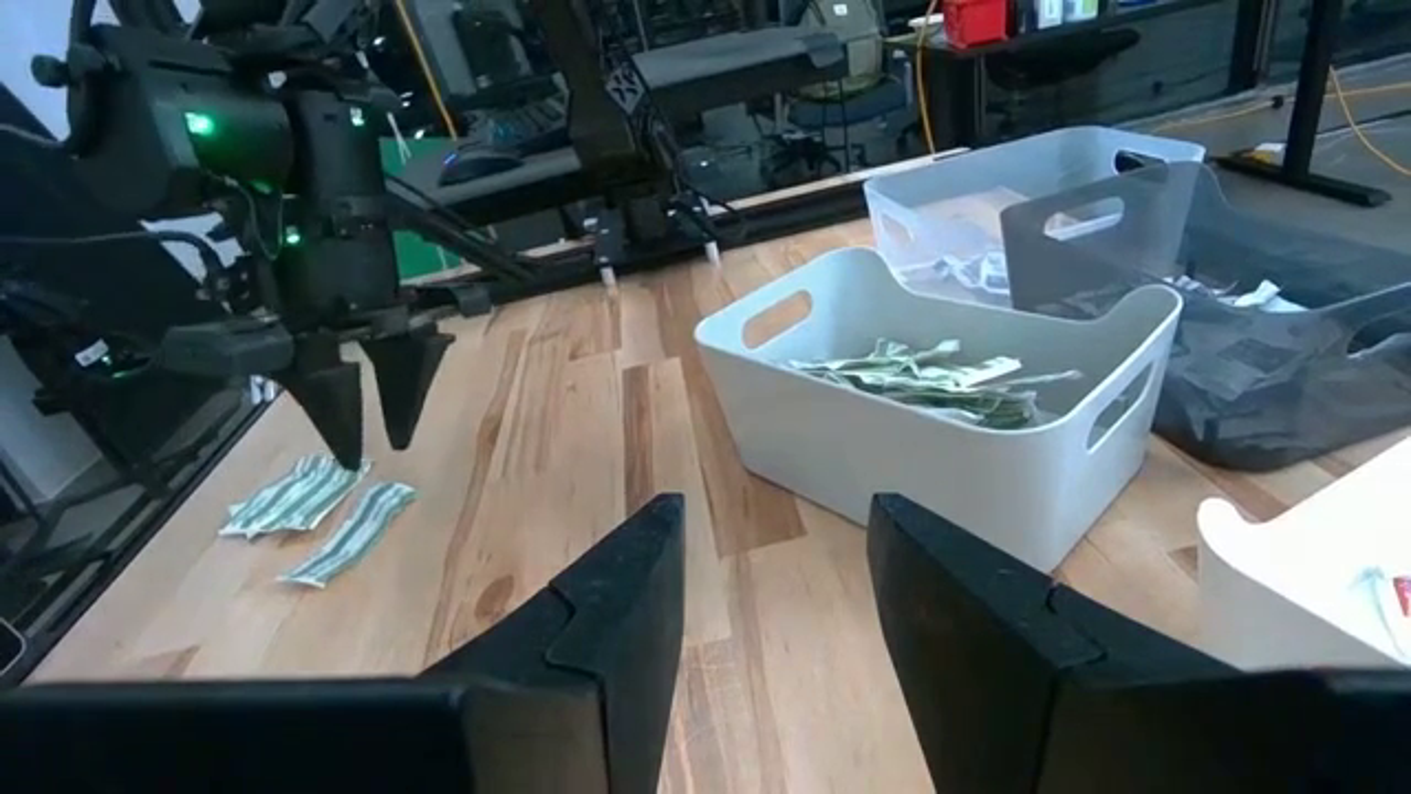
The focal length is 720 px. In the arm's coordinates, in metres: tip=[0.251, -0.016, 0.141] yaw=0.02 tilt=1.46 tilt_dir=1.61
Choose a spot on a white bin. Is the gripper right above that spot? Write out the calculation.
White bin: pixel (1026, 484)
Spot straight below the gripper: below the picture
Offset right in the picture ≈ 0.083 m
Offset up in the picture ≈ 0.128 m
Picture right, in the arm's axes = (cos(yaw), sin(yaw)) = (cos(0.02), sin(0.02)) = (1.000, 0.020)
Picture up, in the arm's axes = (-sin(yaw), cos(yaw)) = (-0.020, 1.000)
Move = offset right × picture right + offset up × picture up = 0.083 × (1.000, 0.020) + 0.128 × (-0.020, 1.000) = (0.080, 0.130) m
Target = tip + move = (0.251, -0.016) + (0.080, 0.130) = (0.331, 0.114) m
Distance to move = √(0.080² + 0.130²) = 0.153 m
Lined up (within 0.02 m)? 0.153 ≥ 0.02, so no
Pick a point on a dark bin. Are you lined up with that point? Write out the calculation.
Dark bin: pixel (1286, 387)
Spot straight below the gripper: below the picture
Offset right in the picture ≈ 0.221 m
Offset up in the picture ≈ 0.193 m
Picture right, in the arm's axes = (cos(yaw), sin(yaw)) = (cos(0.02), sin(0.02)) = (1.000, 0.020)
Picture up, in the arm's axes = (-sin(yaw), cos(yaw)) = (-0.020, 1.000)
Move = offset right × picture right + offset up × picture up = 0.221 × (1.000, 0.020) + 0.193 × (-0.020, 1.000) = (0.217, 0.197) m
Target = tip + move = (0.251, -0.016) + (0.217, 0.197) = (0.468, 0.181) m
Distance to move = √(0.217² + 0.197²) = 0.293 m
Lined up (within 0.02 m)? 0.293 ≥ 0.02, so no
